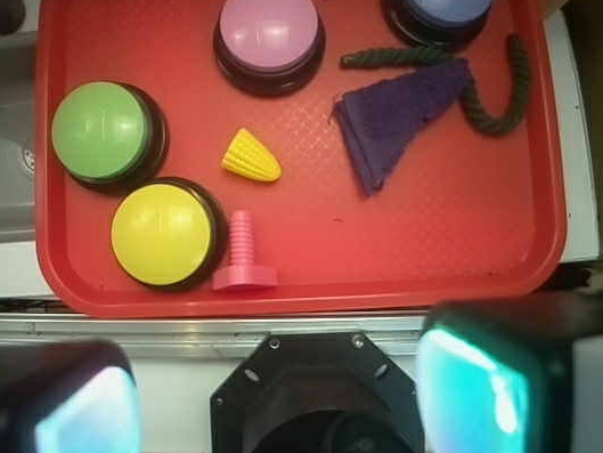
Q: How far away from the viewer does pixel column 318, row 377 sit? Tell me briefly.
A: Estimated at 0.235 m.
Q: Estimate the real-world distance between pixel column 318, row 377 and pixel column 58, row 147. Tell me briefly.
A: ~0.234 m
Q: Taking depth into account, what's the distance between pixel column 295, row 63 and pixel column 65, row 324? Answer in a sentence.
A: That's roughly 0.258 m.
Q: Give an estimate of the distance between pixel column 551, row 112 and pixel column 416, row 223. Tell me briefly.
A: Somewhere around 0.139 m.
